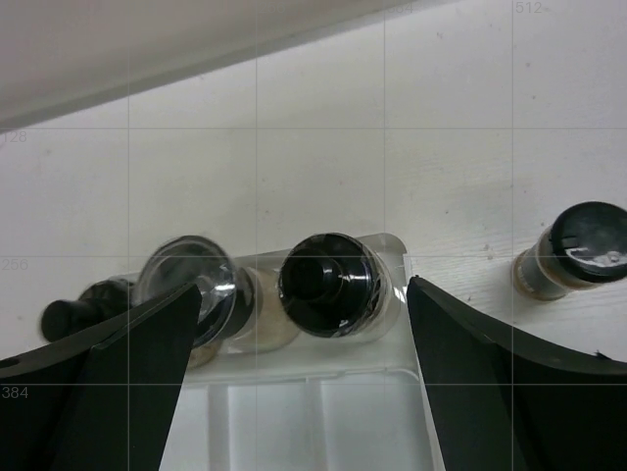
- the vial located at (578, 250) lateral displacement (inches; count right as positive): 5
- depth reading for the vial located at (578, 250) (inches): 7
